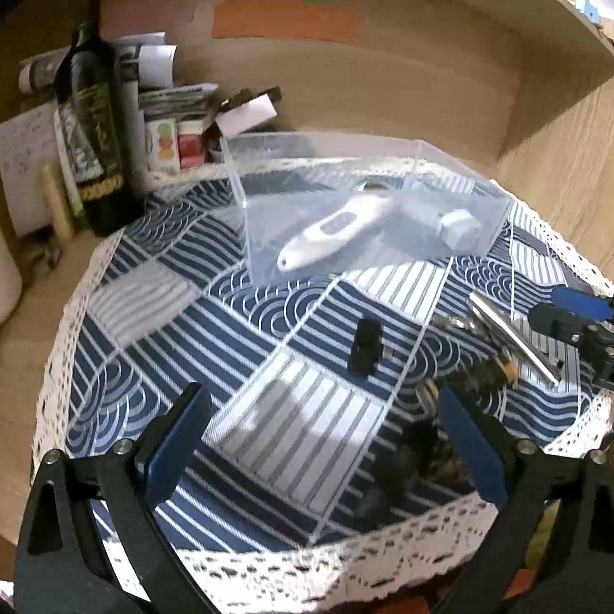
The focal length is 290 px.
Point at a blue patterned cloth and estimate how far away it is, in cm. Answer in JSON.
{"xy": [240, 330], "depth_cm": 17.9}
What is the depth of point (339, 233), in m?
0.194
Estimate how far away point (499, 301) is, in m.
0.234
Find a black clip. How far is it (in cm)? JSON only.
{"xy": [365, 347], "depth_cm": 17.4}
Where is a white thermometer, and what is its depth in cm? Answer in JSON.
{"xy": [329, 232], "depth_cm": 19.0}
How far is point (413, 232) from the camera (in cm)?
22.0
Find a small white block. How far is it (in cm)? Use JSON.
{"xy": [459, 229], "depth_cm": 23.8}
